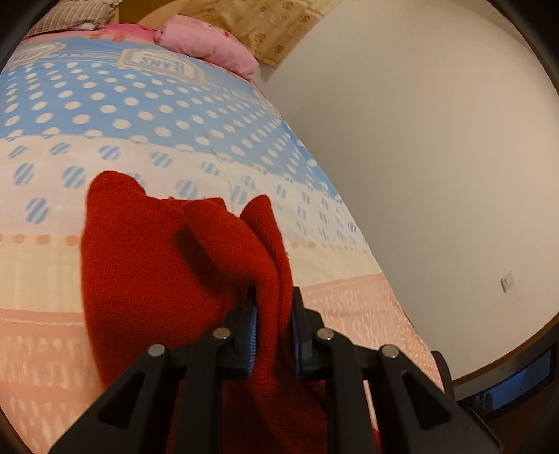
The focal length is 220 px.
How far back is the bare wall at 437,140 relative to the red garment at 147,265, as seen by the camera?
74.7 centimetres

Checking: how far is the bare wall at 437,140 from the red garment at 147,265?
142.5 centimetres

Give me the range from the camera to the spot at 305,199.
43.2 centimetres

